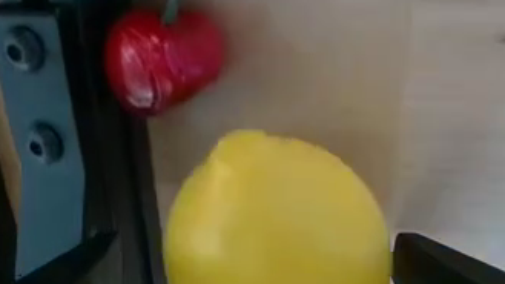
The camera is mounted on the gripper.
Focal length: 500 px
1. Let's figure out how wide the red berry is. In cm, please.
1.7 centimeters
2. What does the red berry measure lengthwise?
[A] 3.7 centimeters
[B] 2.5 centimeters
[B] 2.5 centimeters
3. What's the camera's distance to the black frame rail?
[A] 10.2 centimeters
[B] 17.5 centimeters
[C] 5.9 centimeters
[A] 10.2 centimeters
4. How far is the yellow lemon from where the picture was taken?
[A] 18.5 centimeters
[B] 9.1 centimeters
[B] 9.1 centimeters
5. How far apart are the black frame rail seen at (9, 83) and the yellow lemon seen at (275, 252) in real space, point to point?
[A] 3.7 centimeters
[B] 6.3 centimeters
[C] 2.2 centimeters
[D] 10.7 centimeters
[B] 6.3 centimeters
